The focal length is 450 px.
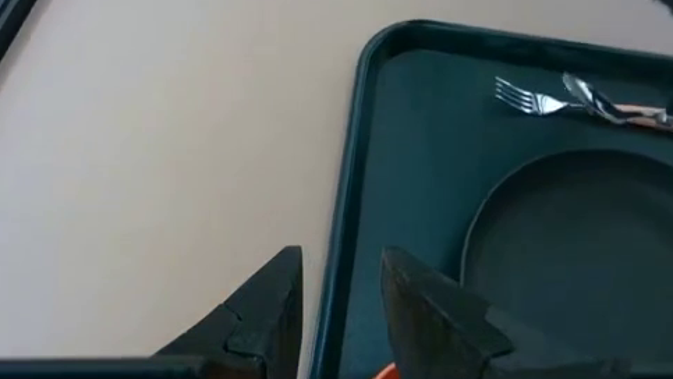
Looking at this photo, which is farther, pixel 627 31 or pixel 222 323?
pixel 627 31

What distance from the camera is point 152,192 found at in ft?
1.312

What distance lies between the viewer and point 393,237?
39.7 cm

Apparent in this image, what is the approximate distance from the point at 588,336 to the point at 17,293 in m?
0.468

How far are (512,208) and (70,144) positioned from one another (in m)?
0.411

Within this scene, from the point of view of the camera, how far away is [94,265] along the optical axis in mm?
366

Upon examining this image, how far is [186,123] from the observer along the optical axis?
436 mm

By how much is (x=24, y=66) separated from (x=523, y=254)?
524 mm

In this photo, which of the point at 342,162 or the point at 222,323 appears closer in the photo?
the point at 222,323

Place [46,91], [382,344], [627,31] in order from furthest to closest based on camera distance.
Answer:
[627,31] → [46,91] → [382,344]

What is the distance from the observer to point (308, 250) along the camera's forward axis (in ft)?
1.284

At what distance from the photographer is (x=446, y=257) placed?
391 millimetres

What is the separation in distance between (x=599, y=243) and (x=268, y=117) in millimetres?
320

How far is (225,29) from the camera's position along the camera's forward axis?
495mm

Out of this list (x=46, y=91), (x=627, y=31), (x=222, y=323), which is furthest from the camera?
(x=627, y=31)

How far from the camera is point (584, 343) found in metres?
0.378

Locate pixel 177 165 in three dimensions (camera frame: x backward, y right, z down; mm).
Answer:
(-415, -150, -23)

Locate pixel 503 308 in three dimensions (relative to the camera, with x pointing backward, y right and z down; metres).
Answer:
(-0.384, 0.137, 0.098)

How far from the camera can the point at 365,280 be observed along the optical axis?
1.242 ft

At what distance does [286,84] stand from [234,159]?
103mm

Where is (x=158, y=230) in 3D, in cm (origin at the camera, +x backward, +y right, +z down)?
(-38.5, -15.7, 3.6)

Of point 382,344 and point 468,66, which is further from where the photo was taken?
point 468,66

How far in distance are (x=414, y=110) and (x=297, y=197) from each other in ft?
0.472
